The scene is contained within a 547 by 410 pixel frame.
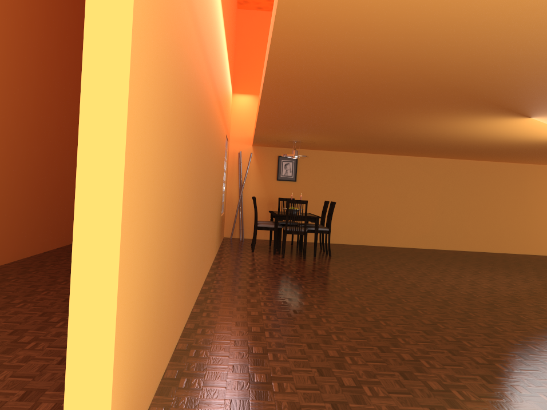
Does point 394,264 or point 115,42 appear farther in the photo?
point 394,264

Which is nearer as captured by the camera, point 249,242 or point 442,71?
point 442,71

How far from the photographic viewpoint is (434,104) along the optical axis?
4348 mm

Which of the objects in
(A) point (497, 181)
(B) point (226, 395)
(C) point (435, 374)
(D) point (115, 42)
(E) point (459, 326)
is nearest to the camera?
(D) point (115, 42)

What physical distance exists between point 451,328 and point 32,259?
4291 millimetres

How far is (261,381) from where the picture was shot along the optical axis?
7.73 ft

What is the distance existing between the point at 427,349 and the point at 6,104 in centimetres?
435

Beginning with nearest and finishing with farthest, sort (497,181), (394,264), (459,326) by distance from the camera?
(459,326), (394,264), (497,181)

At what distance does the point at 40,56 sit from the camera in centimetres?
558

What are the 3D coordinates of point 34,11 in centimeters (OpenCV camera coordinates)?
(-254, -206, 536)

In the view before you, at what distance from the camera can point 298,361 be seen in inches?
105

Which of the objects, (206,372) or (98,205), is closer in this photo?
(98,205)

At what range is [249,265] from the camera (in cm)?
599

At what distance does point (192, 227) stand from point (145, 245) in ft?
5.28

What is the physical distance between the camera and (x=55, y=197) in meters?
6.28

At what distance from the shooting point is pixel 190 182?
9.98 feet

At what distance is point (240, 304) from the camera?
3913mm

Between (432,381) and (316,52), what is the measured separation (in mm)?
1898

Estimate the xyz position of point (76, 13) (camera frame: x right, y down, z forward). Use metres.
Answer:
(-2.59, -2.53, 6.64)

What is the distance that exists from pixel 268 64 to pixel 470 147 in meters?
5.09

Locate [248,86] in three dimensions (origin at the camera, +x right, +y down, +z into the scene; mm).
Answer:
(-469, -2175, 9300)

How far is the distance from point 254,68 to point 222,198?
269 centimetres

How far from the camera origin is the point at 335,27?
252 cm
